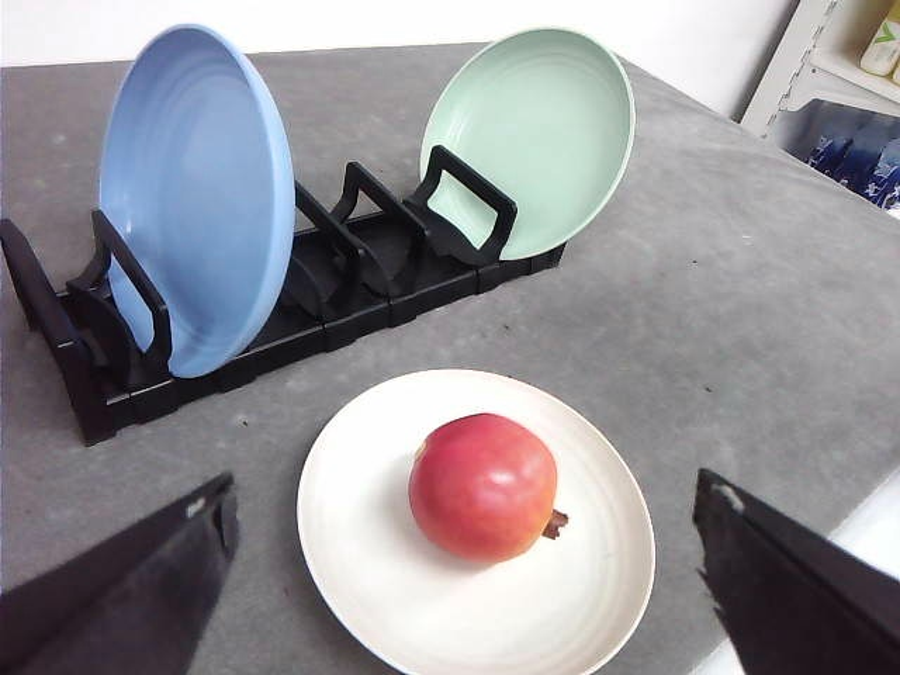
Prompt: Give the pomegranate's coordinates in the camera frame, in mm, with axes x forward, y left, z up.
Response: (312, -7, -70)

